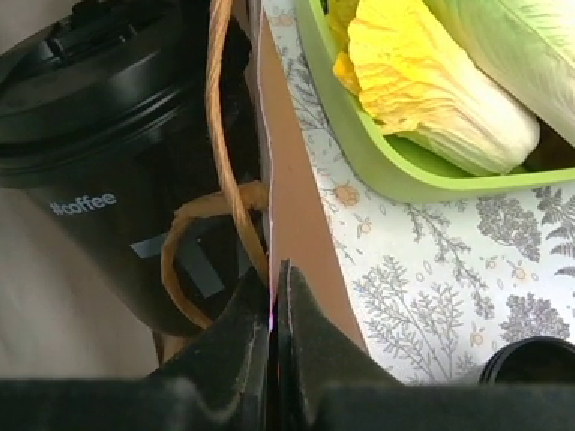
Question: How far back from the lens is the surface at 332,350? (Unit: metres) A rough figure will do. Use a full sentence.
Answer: The surface at 332,350 appears at a camera distance of 0.09 m.

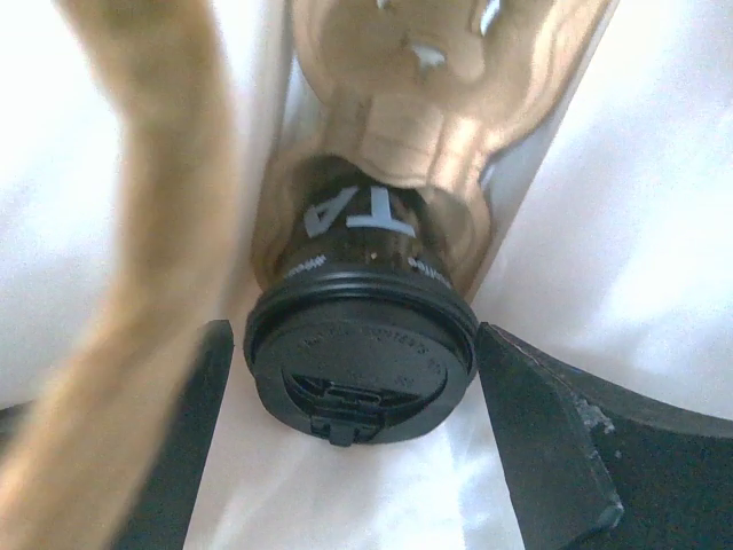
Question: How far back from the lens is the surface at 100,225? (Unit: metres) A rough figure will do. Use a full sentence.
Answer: The surface at 100,225 appears at a camera distance of 0.19 m.

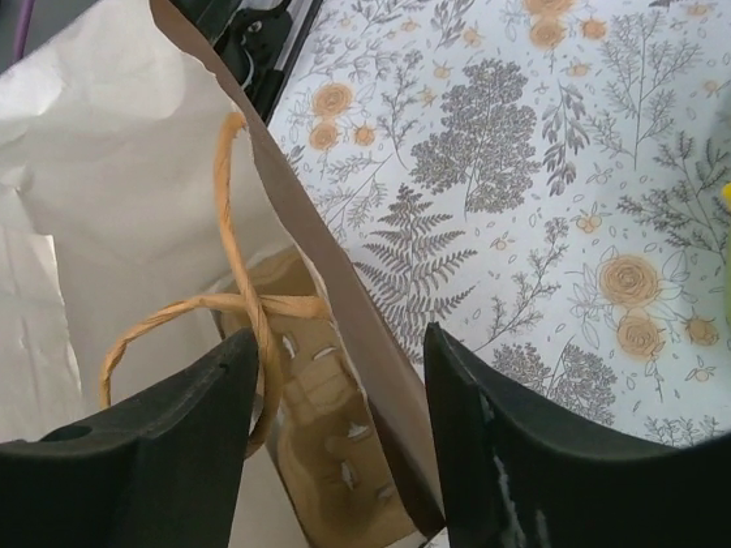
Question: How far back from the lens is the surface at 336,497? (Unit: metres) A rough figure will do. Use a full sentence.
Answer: The surface at 336,497 appears at a camera distance of 0.34 m.

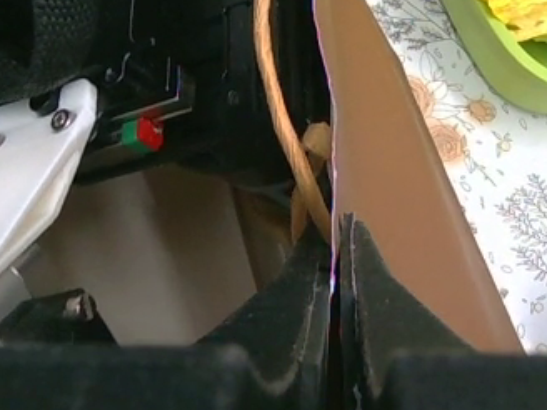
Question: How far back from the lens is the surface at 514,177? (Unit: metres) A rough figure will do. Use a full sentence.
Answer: The surface at 514,177 appears at a camera distance of 0.43 m.

